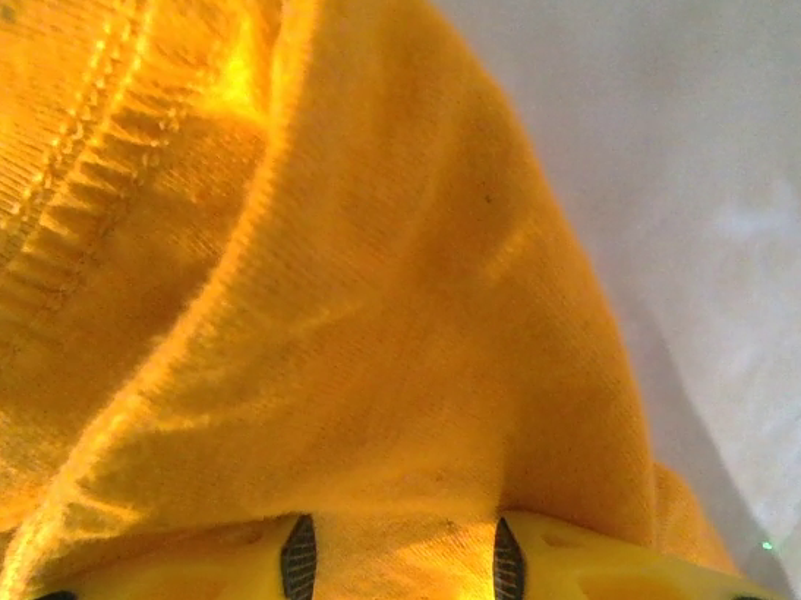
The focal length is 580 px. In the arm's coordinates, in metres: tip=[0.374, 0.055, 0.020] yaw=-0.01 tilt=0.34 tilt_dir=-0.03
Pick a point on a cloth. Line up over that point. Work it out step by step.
Cloth: pixel (265, 274)
Going straight down, the gripper lands at: (402, 537)
Error right in the image ≈ -0.017 m
Error up in the image ≈ 0.050 m
Image right, in the arm's axes = (cos(yaw), sin(yaw)) = (cos(-0.01), sin(-0.01)) = (1.000, -0.010)
Image up, in the arm's axes = (-sin(yaw), cos(yaw)) = (0.010, 1.000)
Move = error right × image right + error up × image up = -0.017 × (1.000, -0.010) + 0.050 × (0.010, 1.000) = (-0.017, 0.050) m
Target = tip + move = (0.374, 0.055) + (-0.017, 0.050) = (0.357, 0.105) m
Distance to move = √((-0.017)² + 0.050²) = 0.053 m
Lined up before moving (within 0.02 m)? 0.053 ≥ 0.02, so no
